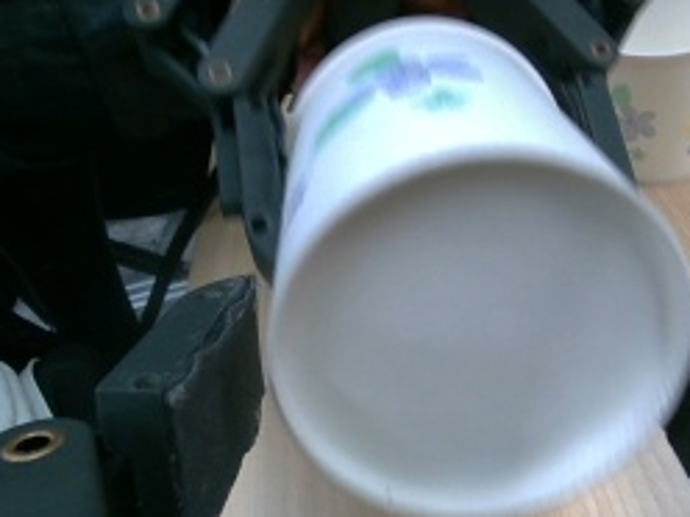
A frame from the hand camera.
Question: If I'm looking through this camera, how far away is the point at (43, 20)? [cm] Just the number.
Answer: 26.2

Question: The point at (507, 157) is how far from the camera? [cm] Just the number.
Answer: 7.1

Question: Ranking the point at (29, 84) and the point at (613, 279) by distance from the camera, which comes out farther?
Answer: point at (29, 84)

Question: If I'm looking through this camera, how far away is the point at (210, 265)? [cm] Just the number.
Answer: 37.5

